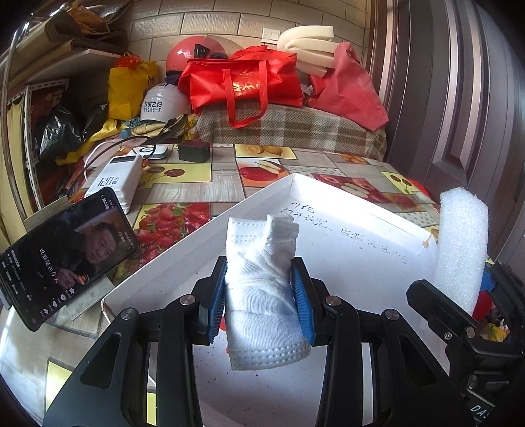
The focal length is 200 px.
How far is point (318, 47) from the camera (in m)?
0.53
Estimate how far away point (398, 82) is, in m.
0.57
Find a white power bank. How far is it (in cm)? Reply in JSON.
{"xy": [118, 181], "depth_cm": 23.3}
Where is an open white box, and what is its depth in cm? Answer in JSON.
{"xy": [184, 250], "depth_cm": 15.8}
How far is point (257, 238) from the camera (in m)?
0.10
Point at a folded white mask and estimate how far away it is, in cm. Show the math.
Position in the image: (262, 296)
Edges: (225, 295), (292, 289)
Size in the image = √((292 - 225)² + (295 - 289)²) = 67 px
Physical size ≈ 3.2 cm
Distance from the camera = focal length × physical size / size in the image = 200 × 3.2 / 67 = 9.6 cm
